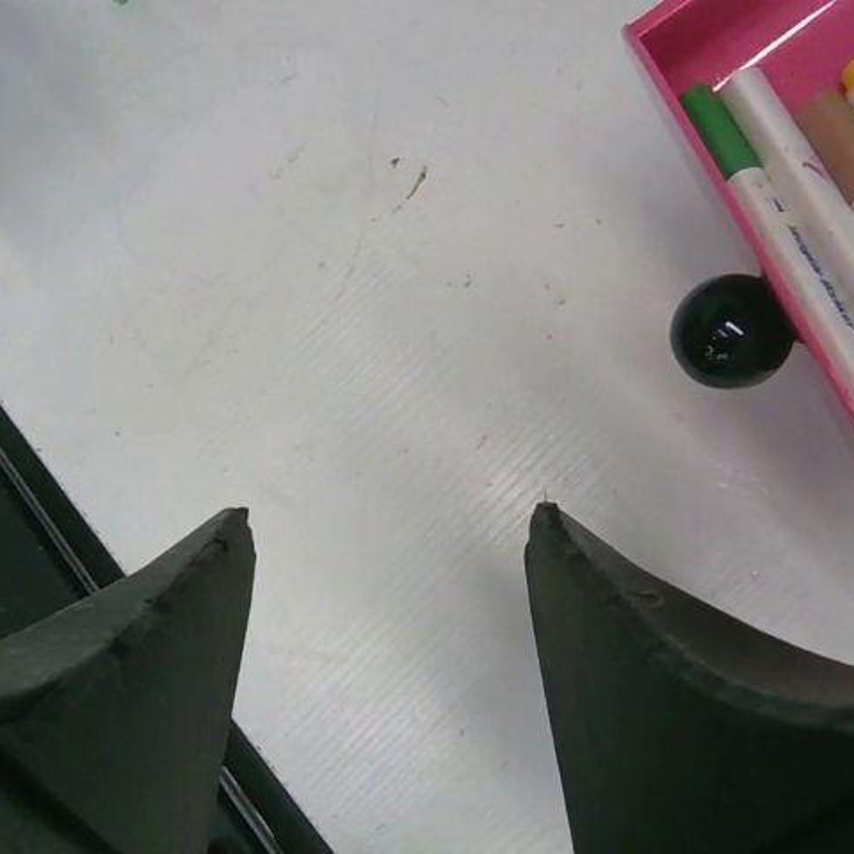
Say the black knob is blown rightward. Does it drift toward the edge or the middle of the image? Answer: the edge
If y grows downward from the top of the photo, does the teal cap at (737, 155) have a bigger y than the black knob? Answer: no
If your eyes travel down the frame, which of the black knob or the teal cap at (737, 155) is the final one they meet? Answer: the black knob
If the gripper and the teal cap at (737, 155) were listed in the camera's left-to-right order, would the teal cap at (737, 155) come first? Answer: no
